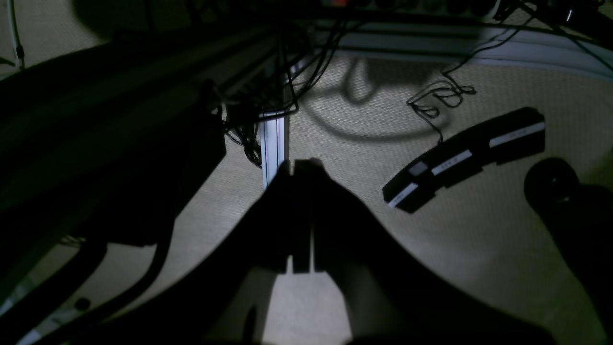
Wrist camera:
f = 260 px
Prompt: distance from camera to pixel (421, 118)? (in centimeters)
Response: Relative to the camera, pixel (421, 118) sits at a depth of 51.5 centimeters.

